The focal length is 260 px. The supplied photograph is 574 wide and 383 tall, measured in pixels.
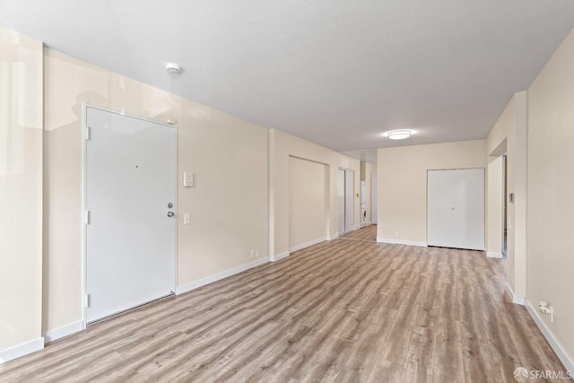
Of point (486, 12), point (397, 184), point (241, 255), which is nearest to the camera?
point (486, 12)

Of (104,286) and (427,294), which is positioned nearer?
(104,286)

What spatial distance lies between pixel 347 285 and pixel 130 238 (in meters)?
2.90

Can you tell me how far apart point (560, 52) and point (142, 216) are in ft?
14.3

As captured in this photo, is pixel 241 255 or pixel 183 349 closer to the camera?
pixel 183 349

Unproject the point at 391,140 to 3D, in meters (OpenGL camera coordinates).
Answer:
(2.40, 1.17, -6.04)

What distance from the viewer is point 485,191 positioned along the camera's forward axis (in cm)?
598

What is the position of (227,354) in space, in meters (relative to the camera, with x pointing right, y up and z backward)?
(-0.50, -1.37, -2.21)

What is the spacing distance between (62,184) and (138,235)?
91 cm

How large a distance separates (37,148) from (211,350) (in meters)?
2.27

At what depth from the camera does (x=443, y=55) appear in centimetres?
238

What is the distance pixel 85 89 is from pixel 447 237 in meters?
7.39

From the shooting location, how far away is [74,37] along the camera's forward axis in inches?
85.3

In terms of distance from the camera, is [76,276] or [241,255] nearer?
[76,276]

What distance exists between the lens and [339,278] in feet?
13.6

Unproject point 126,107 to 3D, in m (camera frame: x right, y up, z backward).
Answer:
(-1.79, 0.94, -2.94)

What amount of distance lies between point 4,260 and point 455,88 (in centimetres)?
467

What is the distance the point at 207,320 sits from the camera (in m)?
2.79

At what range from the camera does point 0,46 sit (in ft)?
6.74

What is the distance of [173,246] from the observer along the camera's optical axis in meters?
3.41

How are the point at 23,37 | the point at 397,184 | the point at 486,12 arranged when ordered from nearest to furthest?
the point at 486,12, the point at 23,37, the point at 397,184

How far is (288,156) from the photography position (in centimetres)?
562

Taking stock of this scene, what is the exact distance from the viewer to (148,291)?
10.3 ft
